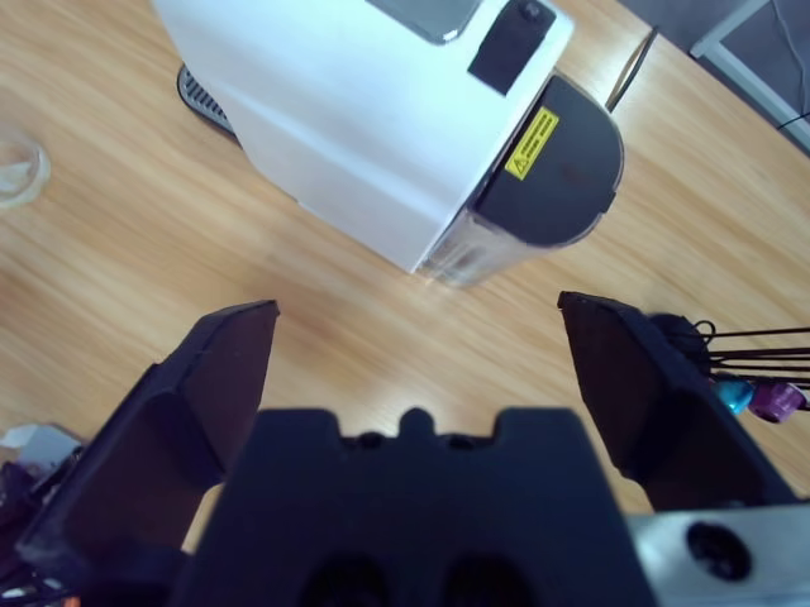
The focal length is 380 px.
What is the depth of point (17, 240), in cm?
30.9
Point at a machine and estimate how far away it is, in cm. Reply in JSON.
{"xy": [420, 123], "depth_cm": 17.2}
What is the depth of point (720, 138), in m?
0.445
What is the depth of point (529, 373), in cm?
37.8
